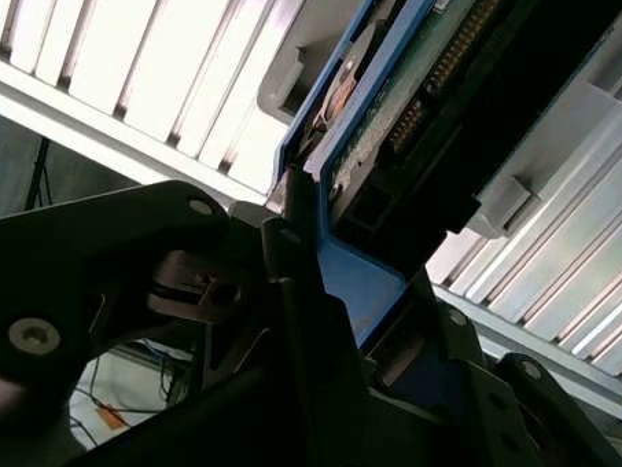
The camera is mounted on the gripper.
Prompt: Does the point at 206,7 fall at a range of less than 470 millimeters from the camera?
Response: Yes

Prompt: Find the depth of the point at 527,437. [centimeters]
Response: It's roughly 9 centimeters from the lens.

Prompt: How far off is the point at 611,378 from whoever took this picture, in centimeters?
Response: Depth: 48 centimeters.

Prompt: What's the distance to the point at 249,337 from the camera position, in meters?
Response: It's 0.10 meters away.

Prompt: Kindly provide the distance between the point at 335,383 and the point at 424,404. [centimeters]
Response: About 4 centimeters.

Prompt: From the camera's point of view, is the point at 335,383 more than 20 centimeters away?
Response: No

